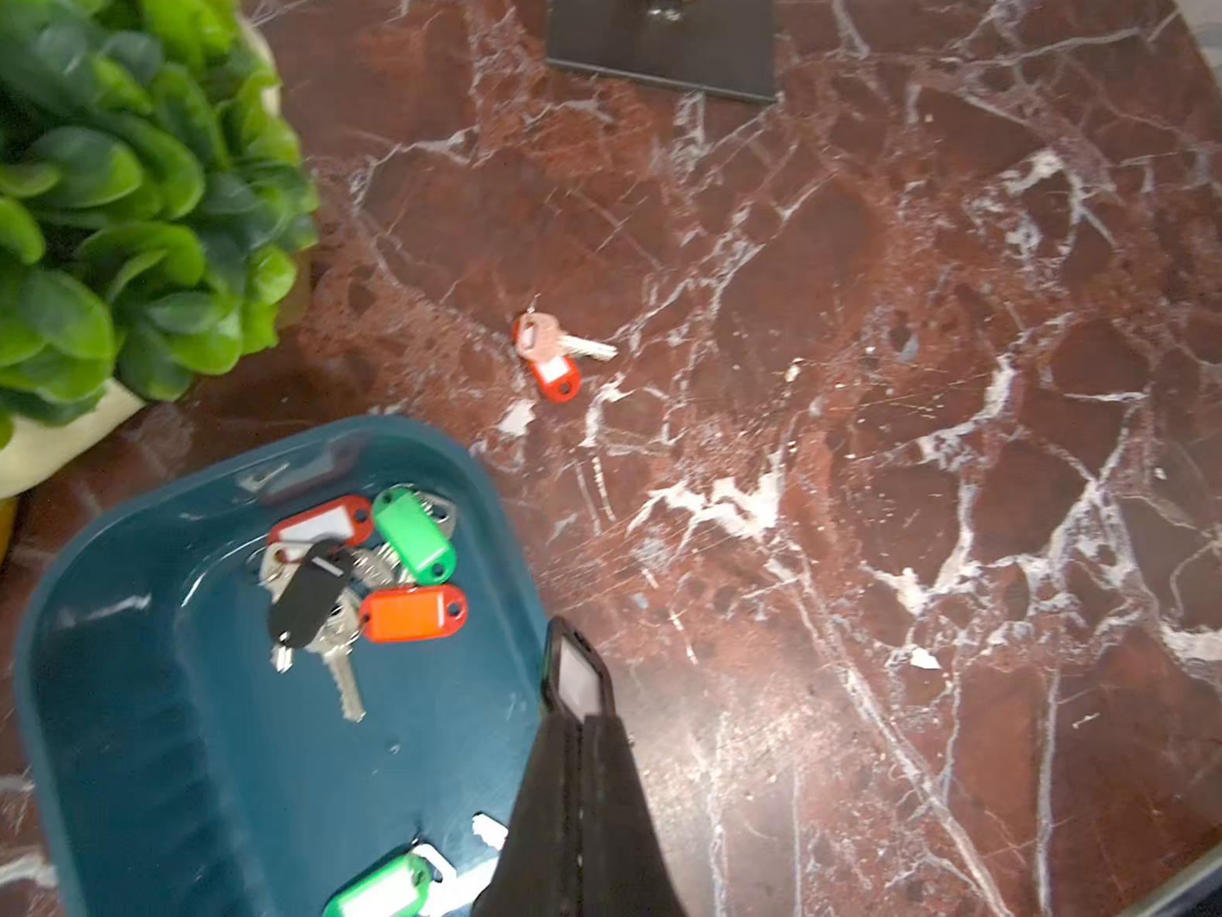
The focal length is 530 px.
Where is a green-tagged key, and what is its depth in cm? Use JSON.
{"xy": [415, 537], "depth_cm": 24.7}
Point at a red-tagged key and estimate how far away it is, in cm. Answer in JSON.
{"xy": [420, 612], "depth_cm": 24.4}
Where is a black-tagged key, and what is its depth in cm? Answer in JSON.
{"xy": [305, 606], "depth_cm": 23.7}
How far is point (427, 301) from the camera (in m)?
0.275
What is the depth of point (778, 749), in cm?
26.4
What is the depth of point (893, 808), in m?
0.267
